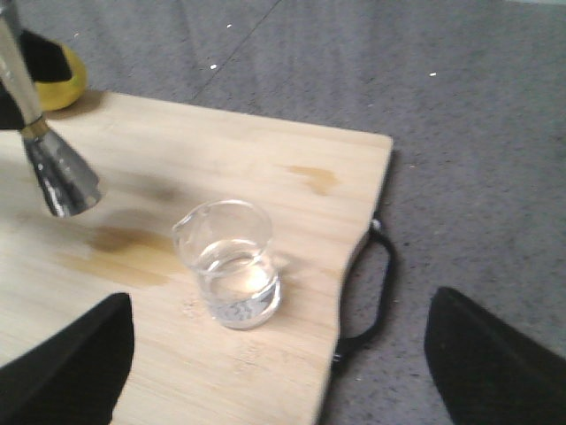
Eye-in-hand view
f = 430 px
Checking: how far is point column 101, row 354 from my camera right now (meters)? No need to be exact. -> About 0.09 meters
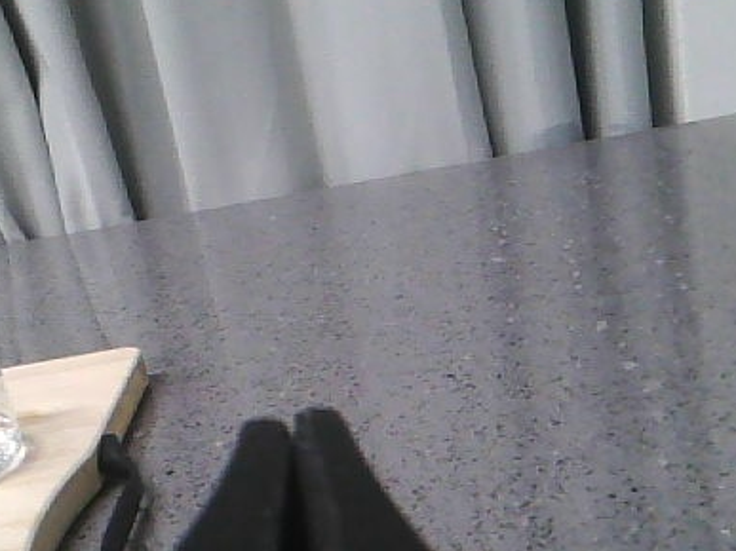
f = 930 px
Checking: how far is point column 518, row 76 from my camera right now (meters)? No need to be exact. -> About 0.72 meters
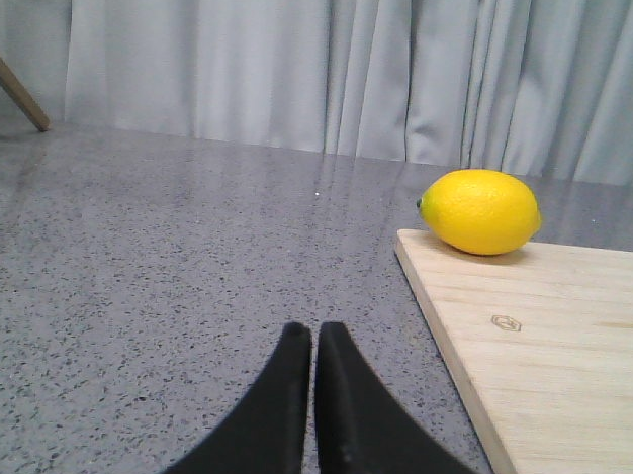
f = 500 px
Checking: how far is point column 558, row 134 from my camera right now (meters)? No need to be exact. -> About 0.73 meters
